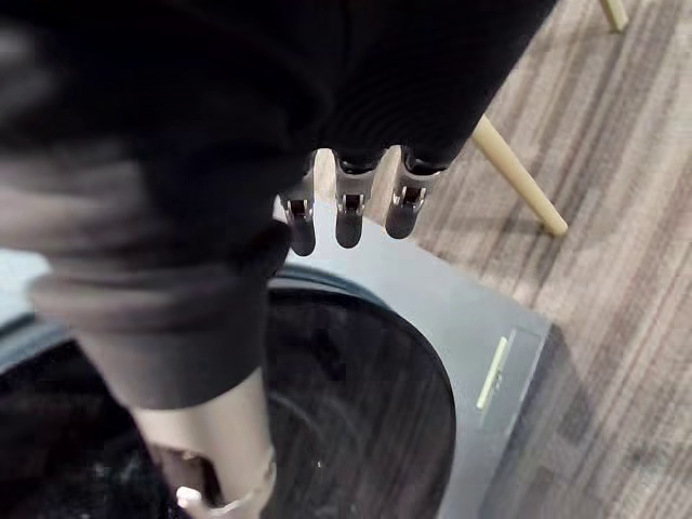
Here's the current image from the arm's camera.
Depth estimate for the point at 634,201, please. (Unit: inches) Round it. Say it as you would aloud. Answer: seventeen inches
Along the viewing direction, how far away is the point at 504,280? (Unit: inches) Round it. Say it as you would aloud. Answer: twenty-one inches
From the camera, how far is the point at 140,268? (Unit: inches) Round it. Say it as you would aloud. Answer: two inches
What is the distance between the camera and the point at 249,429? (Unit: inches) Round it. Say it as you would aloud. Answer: three inches
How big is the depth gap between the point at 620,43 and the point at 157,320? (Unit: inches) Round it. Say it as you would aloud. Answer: eighteen inches
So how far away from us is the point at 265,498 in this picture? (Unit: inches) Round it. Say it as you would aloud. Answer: three inches
